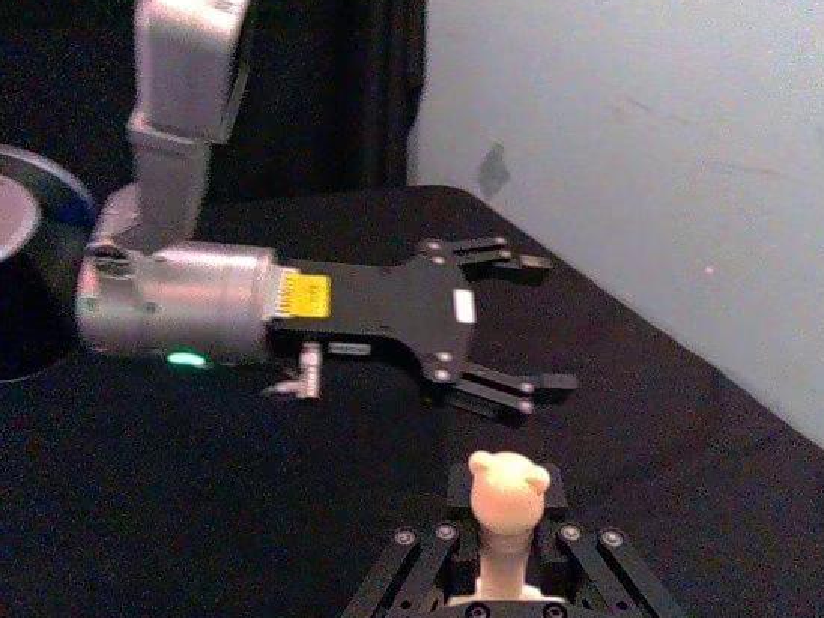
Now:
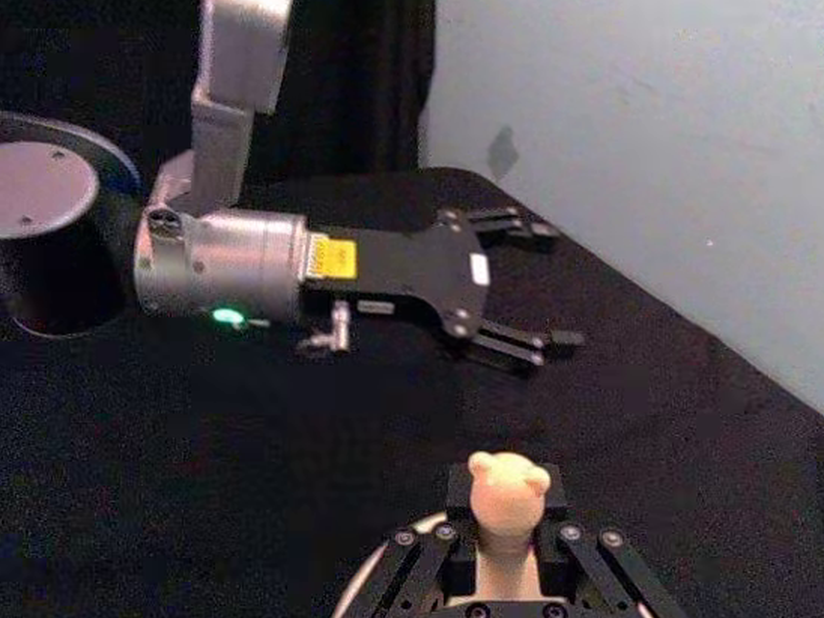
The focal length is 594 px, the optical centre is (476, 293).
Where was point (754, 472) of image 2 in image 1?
[759, 519]
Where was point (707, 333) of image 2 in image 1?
[708, 364]
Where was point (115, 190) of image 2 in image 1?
[60, 220]
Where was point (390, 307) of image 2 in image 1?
[365, 349]
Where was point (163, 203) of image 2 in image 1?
[107, 239]
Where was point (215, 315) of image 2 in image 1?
[171, 358]
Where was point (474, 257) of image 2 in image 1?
[458, 293]
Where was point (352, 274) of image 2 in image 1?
[324, 313]
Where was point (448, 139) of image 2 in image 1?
[438, 155]
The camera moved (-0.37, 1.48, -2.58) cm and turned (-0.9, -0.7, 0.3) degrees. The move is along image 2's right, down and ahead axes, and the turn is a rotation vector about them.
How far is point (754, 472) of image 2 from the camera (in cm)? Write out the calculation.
Match in image 1: (759, 519)
Lens distortion: small
Without the rotation = (759, 519) rotated by (0.9, 0.7, -0.3) degrees = (767, 508)
Disparity in y = 508 - 472 = 36 px
Pixels from centre = 508 - 293 = 215 px
Depth = (focal length * move down - pixels from centre * move ahead) / disparity = (594 * 1.48 - 215 * (-2.58)) / 36 = (879.12 - (-554.7)) / 36 = 1433.82 / 36 = 39.8 cm
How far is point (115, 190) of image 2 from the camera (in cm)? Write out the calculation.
Match in image 1: (60, 220)
Lens distortion: small
Without the rotation = (60, 220) rotated by (0.9, 0.7, -0.3) degrees = (70, 213)
Disparity in x = 70 - 115 = -45 px
Pixels from centre = 70 - 476 = -406 px
Depth = (focal length * move right - pixels from centre * move ahead) / disparity = (594 * (-0.37) - (-406) * (-2.58)) / (-45) = (-219.78 - 1047.48) / (-45) = -1267.26 / (-45) = 28.2 cm
